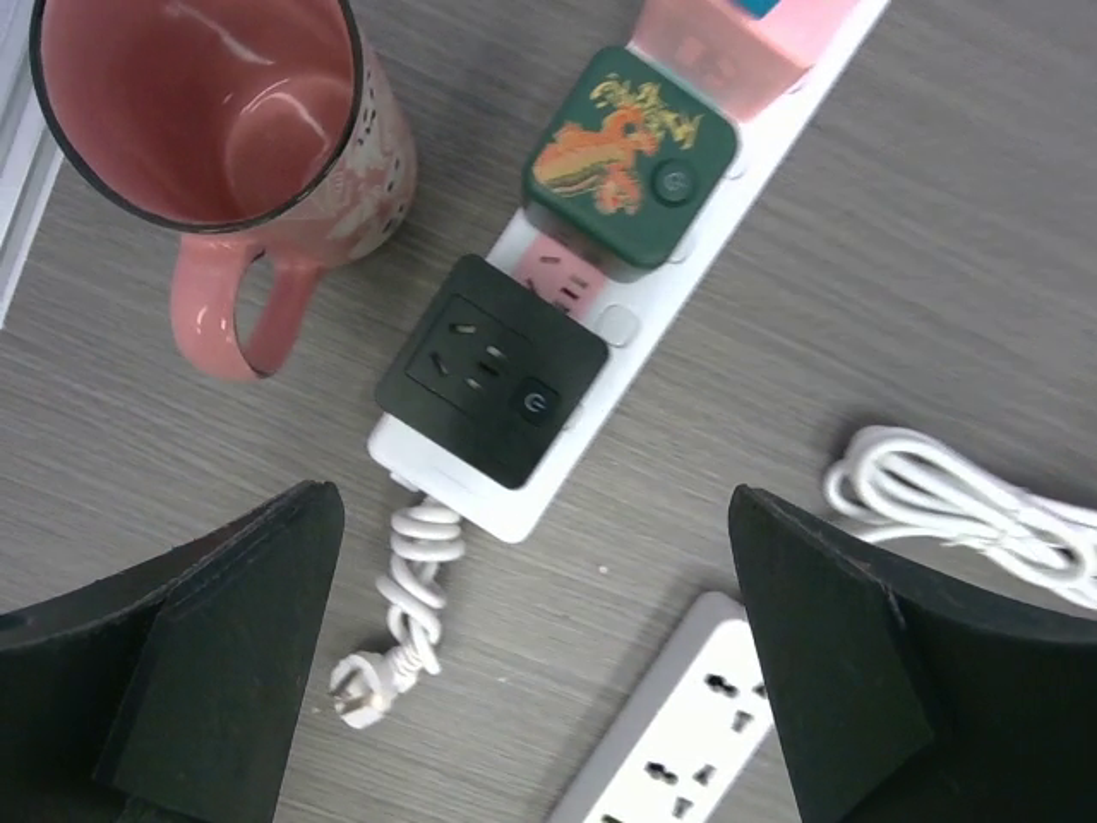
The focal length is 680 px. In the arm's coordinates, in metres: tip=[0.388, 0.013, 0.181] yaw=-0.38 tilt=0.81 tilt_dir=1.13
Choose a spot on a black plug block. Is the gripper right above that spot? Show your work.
Black plug block: at (492, 369)
Where the gripper would land: (522, 453)
Gap right in the image ≈ -0.010 m
Gap up in the image ≈ 0.028 m
Image right, in the arm's axes = (cos(yaw), sin(yaw)) = (cos(-0.38), sin(-0.38)) = (0.929, -0.371)
Image up, in the arm's axes = (-sin(yaw), cos(yaw)) = (0.371, 0.929)
Move = gap right × image right + gap up × image up = -0.010 × (0.929, -0.371) + 0.028 × (0.371, 0.929) = (0.001, 0.030) m
New position = tip + move = (0.388, 0.013) + (0.001, 0.030) = (0.389, 0.043) m
Distance to move = √(0.001² + 0.030²) = 0.030 m
Lined up (within 0.02 m)? 0.030 ≥ 0.02, so no
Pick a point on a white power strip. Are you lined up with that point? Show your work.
White power strip: at (695, 720)
Where the gripper would land: (522, 453)
Gap right in the image ≈ 0.079 m
Gap up in the image ≈ -0.131 m
Image right, in the arm's axes = (cos(yaw), sin(yaw)) = (cos(-0.38), sin(-0.38)) = (0.929, -0.371)
Image up, in the arm's axes = (-sin(yaw), cos(yaw)) = (0.371, 0.929)
Move = gap right × image right + gap up × image up = 0.079 × (0.929, -0.371) + (-0.131) × (0.371, 0.929) = (0.025, -0.151) m
New position = tip + move = (0.388, 0.013) + (0.025, -0.151) = (0.413, -0.138) m
Distance to move = √(0.025² + (-0.151)²) = 0.153 m
Lined up (within 0.02 m)? 0.153 ≥ 0.02, so no
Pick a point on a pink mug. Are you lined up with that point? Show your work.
Pink mug: at (242, 124)
Where the gripper would land: (522, 453)
Gap right in the image ≈ -0.117 m
Gap up in the image ≈ 0.132 m
Image right, in the arm's axes = (cos(yaw), sin(yaw)) = (cos(-0.38), sin(-0.38)) = (0.929, -0.371)
Image up, in the arm's axes = (-sin(yaw), cos(yaw)) = (0.371, 0.929)
Move = gap right × image right + gap up × image up = -0.117 × (0.929, -0.371) + 0.132 × (0.371, 0.929) = (-0.060, 0.166) m
New position = tip + move = (0.388, 0.013) + (-0.060, 0.166) = (0.328, 0.179) m
Distance to move = √((-0.060)² + 0.166²) = 0.177 m
Lined up (within 0.02 m)? 0.177 ≥ 0.02, so no
